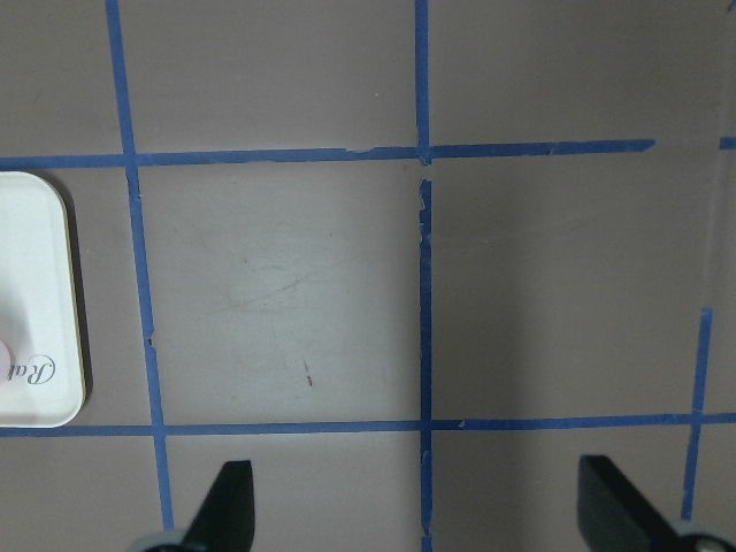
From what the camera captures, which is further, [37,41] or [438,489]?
[438,489]

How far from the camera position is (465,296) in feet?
1.498

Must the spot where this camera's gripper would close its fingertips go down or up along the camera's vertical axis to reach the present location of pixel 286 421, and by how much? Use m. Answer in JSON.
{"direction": "down", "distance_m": 0.072}

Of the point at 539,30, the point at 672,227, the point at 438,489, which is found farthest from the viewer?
the point at 438,489

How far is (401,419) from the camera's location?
480mm

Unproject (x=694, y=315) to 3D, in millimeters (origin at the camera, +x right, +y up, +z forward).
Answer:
(277, -32, 457)

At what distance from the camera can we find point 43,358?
469 mm

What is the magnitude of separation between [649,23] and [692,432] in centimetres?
35.2

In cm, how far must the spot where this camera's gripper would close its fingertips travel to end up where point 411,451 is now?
34.1

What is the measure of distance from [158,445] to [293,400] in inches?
5.25

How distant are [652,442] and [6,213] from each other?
59.5 centimetres

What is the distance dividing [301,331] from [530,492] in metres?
0.259

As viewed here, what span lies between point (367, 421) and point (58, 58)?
395 millimetres

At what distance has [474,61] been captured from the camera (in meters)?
0.419

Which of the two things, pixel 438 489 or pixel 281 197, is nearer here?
pixel 281 197

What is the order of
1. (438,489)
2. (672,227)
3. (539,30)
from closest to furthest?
(539,30) < (672,227) < (438,489)

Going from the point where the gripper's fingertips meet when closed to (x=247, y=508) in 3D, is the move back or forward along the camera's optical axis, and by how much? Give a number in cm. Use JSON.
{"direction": "back", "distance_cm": 2.2}

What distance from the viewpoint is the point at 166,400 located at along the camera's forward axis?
1.571 ft

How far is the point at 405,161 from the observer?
43.5 centimetres

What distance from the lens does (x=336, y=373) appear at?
1.548ft

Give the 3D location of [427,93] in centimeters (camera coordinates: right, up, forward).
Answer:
(4.4, 14.7, 42.4)

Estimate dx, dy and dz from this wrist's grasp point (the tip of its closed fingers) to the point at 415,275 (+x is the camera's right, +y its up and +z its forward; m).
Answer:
(0.025, 0.060, 0.293)

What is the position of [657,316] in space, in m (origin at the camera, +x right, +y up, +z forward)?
(0.246, -0.033, 0.458)

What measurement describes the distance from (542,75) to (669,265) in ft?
0.628

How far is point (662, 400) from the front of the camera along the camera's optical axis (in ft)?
1.552

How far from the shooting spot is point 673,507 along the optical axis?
494 millimetres
